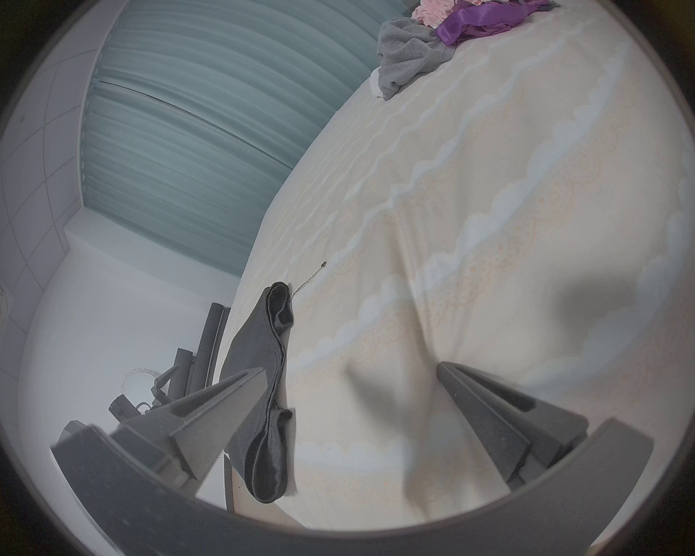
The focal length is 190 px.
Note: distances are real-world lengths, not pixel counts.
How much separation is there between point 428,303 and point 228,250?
242.0cm

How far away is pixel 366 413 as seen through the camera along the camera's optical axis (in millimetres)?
88

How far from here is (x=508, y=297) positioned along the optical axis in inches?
2.37

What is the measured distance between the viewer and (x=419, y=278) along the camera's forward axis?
9.8 centimetres

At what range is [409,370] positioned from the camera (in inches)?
3.23

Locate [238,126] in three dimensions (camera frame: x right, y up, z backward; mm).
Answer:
(-828, 1162, -1058)

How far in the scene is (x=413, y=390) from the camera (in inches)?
2.99

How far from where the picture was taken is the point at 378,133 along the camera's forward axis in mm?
221

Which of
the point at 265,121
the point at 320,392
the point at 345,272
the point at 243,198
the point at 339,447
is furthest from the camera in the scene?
the point at 243,198

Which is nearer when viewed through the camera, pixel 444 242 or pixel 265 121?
pixel 444 242

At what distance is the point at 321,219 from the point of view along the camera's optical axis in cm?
25.0

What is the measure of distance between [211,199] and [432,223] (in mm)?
2067

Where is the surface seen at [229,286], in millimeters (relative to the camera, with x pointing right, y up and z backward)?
(-1515, -98, -2189)

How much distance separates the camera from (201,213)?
156.5 cm

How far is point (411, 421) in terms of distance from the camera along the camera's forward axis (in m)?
0.07

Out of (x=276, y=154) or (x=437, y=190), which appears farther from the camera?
(x=276, y=154)

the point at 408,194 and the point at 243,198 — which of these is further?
the point at 243,198

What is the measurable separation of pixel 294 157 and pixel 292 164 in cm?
6.8

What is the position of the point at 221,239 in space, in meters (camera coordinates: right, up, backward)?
(-1.417, 0.438, -1.864)

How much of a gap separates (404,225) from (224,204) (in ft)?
6.57

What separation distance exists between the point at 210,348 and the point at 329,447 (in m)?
2.28

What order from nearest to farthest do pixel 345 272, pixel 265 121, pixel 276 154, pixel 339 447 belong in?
1. pixel 339 447
2. pixel 345 272
3. pixel 265 121
4. pixel 276 154

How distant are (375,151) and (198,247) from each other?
8.140ft
